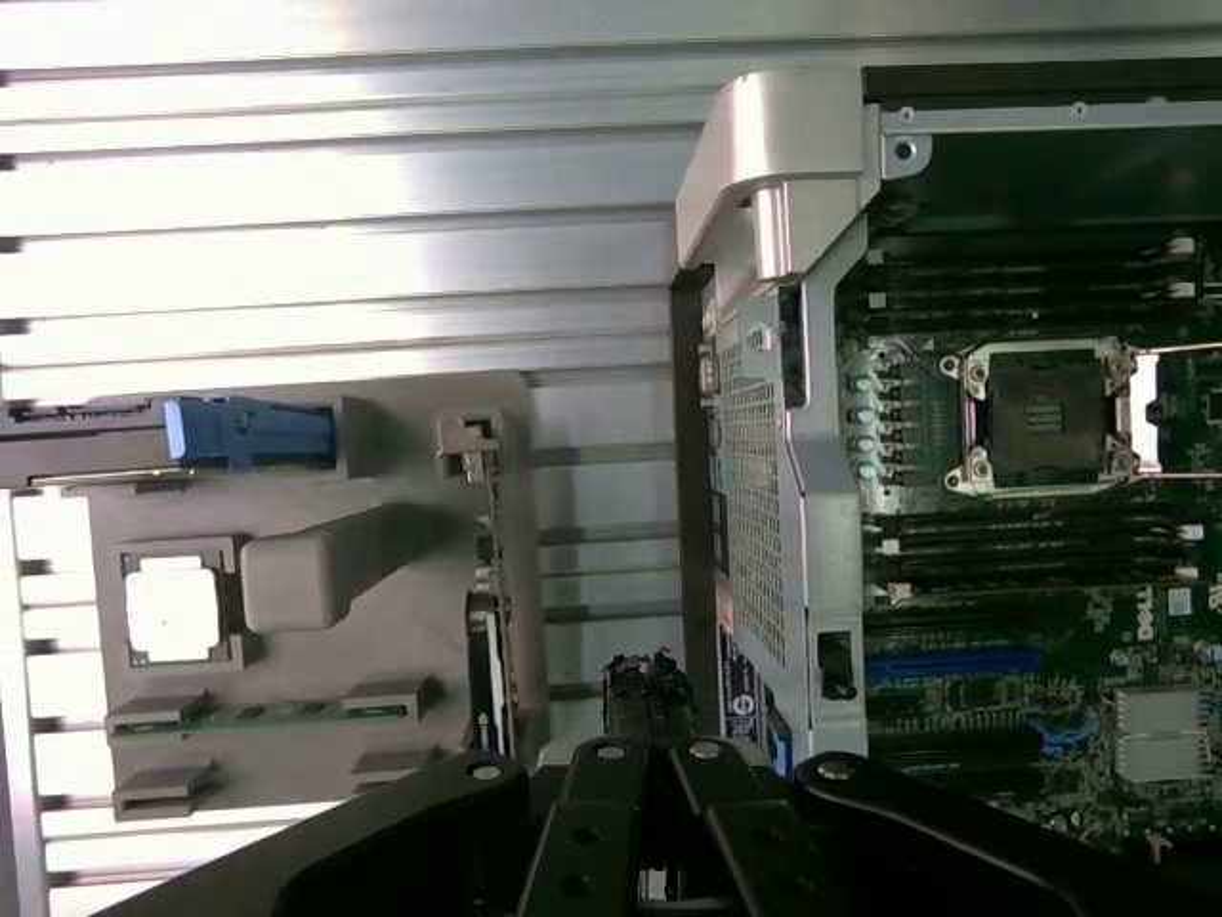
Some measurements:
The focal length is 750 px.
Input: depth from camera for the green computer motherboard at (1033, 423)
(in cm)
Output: 36.2
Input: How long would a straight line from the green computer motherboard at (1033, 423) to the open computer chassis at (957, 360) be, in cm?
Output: 4.9
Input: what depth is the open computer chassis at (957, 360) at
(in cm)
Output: 36.0
